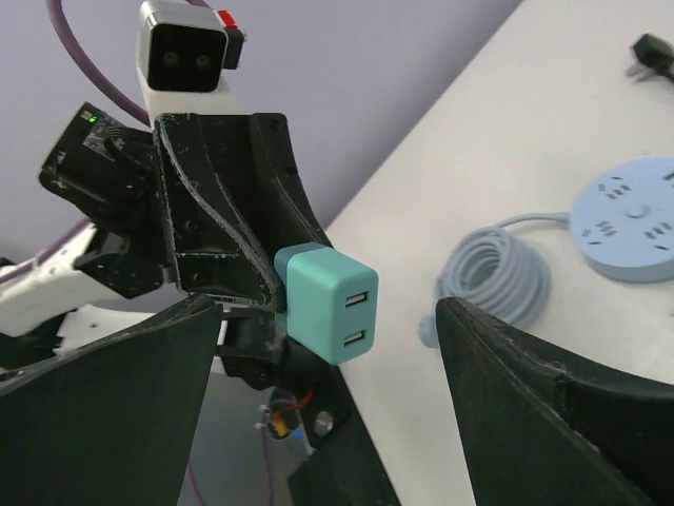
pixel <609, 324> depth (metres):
0.34
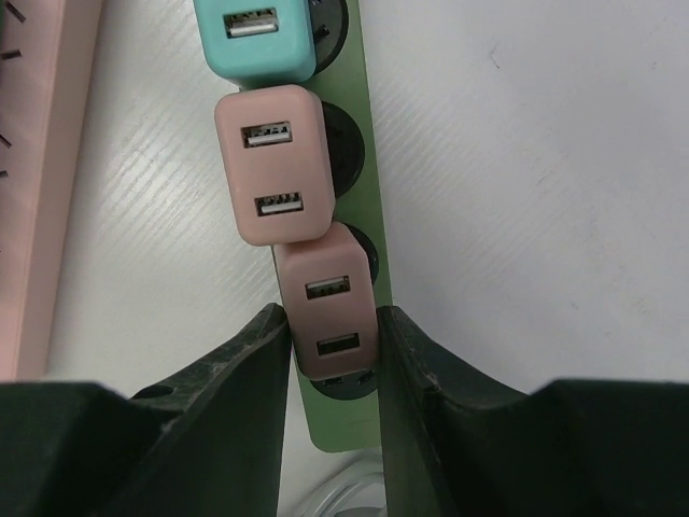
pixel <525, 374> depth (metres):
0.22
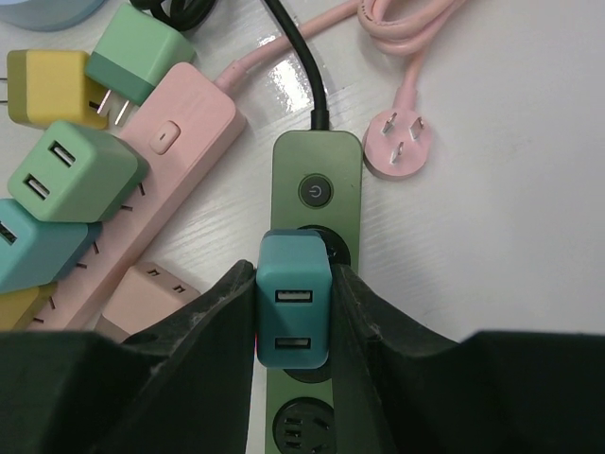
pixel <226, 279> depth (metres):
0.12
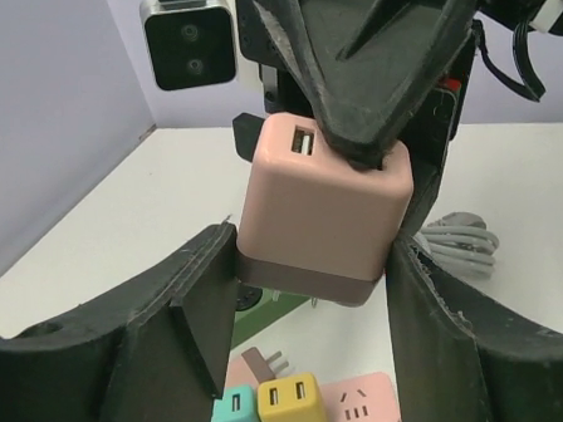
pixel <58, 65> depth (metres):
0.73
